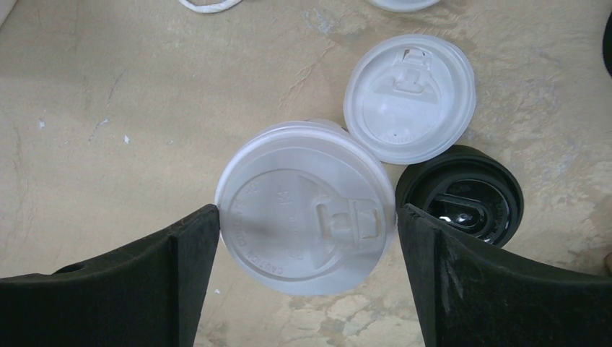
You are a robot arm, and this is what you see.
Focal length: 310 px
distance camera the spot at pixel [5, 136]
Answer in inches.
10.3 in
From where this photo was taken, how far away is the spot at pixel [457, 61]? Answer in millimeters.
218 mm
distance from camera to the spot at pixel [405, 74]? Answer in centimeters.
22.8 cm
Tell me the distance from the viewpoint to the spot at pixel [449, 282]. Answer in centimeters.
9.4 cm
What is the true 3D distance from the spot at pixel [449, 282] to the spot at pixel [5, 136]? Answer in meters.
0.352 m
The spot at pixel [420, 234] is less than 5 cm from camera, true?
No
